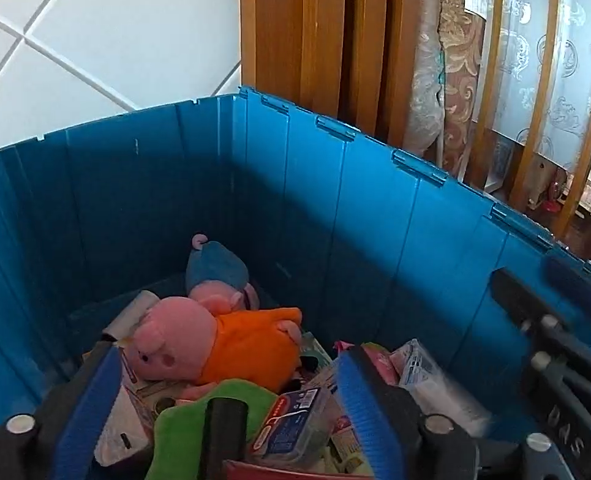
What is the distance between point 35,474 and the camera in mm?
51

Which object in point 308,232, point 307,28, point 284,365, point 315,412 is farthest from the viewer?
point 307,28

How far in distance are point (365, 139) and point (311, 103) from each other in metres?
0.441

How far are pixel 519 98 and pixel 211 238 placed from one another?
120.5cm

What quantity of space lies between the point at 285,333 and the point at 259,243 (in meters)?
0.215

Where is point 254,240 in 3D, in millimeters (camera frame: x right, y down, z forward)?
(-64, 1, 589)

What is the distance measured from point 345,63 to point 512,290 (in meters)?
0.770

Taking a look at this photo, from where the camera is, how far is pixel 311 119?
0.432 meters

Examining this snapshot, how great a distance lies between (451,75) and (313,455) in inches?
42.40

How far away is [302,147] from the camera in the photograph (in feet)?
1.494

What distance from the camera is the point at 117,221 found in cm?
49.9

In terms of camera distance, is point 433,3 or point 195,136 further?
point 433,3

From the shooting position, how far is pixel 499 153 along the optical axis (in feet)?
4.343

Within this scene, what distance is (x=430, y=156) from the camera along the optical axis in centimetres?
111.9

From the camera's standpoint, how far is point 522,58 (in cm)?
105.1

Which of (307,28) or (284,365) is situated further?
(307,28)

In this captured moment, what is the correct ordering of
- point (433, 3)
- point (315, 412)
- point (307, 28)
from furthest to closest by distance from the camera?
point (433, 3)
point (307, 28)
point (315, 412)

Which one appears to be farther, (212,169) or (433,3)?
(433,3)

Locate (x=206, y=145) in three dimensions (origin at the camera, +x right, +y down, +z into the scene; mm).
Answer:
(-131, -144, 545)

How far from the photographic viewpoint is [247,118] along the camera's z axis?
52.7cm

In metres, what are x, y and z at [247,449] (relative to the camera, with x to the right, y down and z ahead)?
(-0.033, 0.172, 0.274)

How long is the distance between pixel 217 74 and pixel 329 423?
71.2 cm

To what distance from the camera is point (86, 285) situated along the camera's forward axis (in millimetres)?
505
